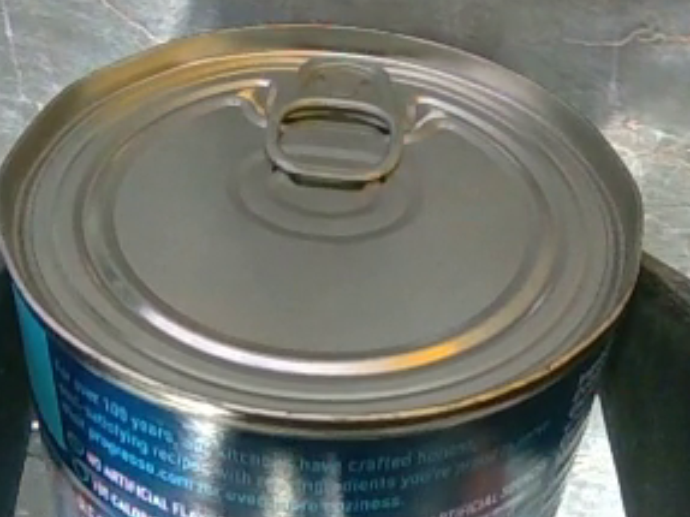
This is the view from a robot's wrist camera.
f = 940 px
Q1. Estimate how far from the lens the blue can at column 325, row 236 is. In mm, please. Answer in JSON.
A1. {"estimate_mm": 122}

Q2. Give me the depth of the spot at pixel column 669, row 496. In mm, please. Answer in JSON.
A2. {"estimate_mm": 118}

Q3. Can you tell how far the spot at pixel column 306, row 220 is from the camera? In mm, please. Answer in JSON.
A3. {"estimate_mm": 123}

